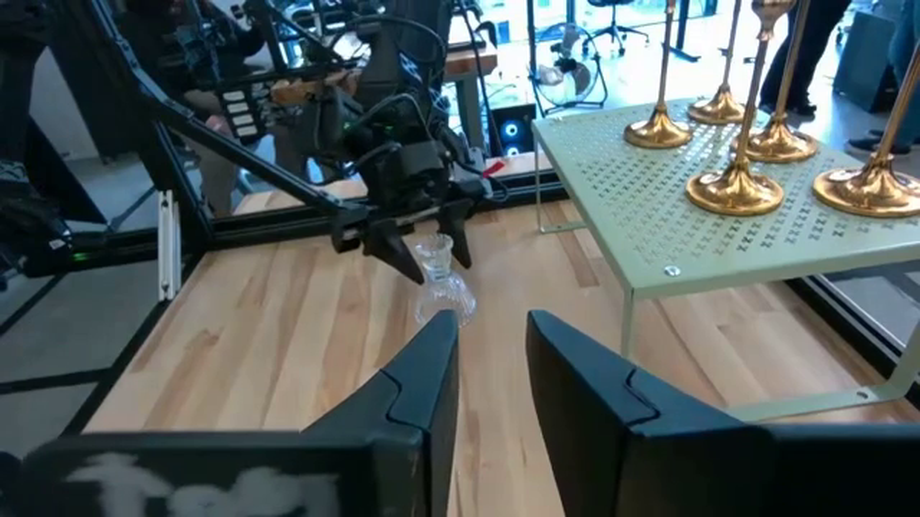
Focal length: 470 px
The short gold candlestick @ (778,145) sits on which side of the fingers, left or right? For the short gold candlestick @ (778,145), it's right.
What is the separation between the fingertips and the tall gold candlestick @ (870,191)? Use cm. The tall gold candlestick @ (870,191) is 35.0 centimetres away.
do i go right to grab the matt pale-green perforated metal stand @ (682,250)? Yes
In the gripper's frame, what's the up/down move from the current aim to the short gold candlestick @ (778,145)? Use cm. Just 0.5 centimetres up.
